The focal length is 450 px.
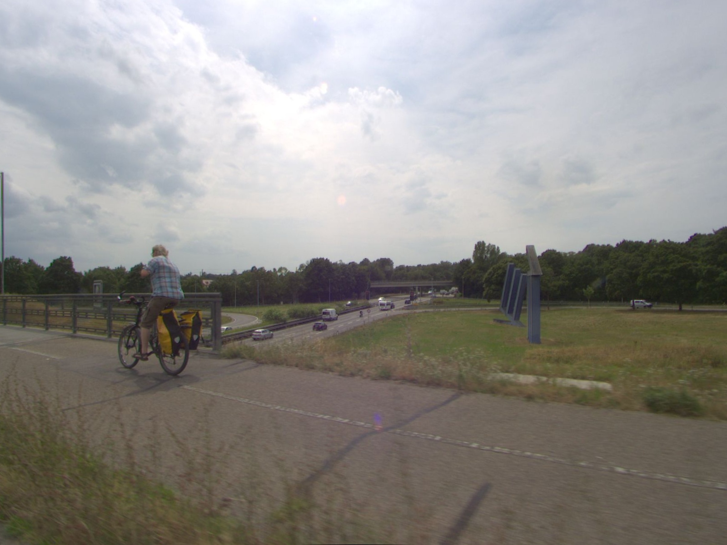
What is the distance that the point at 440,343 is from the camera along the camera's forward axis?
68130mm

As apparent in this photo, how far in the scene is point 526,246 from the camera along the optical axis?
73.4 metres

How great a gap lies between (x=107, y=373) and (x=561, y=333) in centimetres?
7971

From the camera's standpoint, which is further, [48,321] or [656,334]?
[656,334]

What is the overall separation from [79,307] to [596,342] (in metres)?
65.0

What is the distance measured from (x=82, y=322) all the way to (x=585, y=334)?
76.2 meters

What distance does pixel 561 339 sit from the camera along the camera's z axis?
229ft

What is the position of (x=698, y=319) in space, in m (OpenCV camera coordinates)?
(55.95, 7.56, 75.78)

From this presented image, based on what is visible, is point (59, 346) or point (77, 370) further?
point (59, 346)

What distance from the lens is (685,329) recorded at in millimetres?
64953

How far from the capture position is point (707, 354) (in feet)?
108

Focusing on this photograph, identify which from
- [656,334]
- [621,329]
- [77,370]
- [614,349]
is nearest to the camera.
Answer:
[77,370]

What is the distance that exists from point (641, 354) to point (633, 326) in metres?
39.5

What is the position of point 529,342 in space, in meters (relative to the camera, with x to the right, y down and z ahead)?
(24.99, 10.11, 67.64)

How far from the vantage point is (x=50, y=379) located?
654cm

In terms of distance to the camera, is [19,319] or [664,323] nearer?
[19,319]

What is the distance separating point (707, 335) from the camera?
56.5 metres

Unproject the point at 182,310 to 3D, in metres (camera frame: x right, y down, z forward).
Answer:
(-2.72, 0.55, 6.63)

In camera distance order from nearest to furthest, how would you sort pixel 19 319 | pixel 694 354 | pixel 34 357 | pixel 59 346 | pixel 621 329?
pixel 34 357 < pixel 59 346 < pixel 19 319 < pixel 694 354 < pixel 621 329

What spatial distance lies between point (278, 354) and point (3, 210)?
83.3 m

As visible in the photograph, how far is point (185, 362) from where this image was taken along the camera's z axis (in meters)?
6.27

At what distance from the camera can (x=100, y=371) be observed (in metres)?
6.99

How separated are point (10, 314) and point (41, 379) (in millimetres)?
12261
